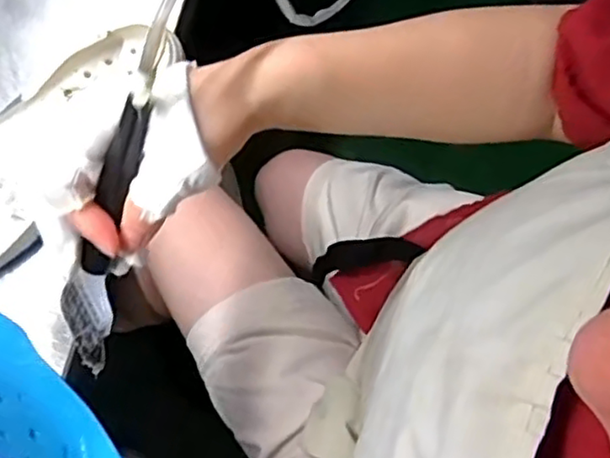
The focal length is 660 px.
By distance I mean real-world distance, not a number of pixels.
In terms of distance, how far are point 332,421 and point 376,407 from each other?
0.468ft

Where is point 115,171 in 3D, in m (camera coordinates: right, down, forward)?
(-0.088, -0.027, 0.303)

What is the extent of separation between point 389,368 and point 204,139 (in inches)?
5.79

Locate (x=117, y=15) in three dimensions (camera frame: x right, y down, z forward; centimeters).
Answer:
(-17.8, -20.3, 60.9)

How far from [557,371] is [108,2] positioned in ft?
1.72

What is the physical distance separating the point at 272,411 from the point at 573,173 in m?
0.29

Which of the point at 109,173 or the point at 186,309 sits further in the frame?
the point at 186,309

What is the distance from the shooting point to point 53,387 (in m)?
0.35

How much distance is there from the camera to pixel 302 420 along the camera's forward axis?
496 mm

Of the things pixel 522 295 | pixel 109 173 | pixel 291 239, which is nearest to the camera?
pixel 522 295

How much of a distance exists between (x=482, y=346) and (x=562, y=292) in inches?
1.46

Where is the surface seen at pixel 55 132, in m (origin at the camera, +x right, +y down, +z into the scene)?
(-0.216, -0.083, 0.555)

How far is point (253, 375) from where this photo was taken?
50.7 centimetres

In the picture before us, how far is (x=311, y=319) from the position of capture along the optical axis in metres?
0.54

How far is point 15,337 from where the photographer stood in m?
0.34

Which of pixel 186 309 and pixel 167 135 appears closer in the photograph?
pixel 167 135

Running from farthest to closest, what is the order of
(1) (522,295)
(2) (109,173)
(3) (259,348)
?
1. (3) (259,348)
2. (2) (109,173)
3. (1) (522,295)

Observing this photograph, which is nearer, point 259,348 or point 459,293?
point 459,293

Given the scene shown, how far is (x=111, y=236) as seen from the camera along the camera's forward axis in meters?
0.31

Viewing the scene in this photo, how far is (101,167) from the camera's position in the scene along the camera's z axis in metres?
0.30

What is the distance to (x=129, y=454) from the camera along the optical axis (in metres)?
1.12

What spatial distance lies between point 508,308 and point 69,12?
0.51 m

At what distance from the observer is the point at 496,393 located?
0.848ft
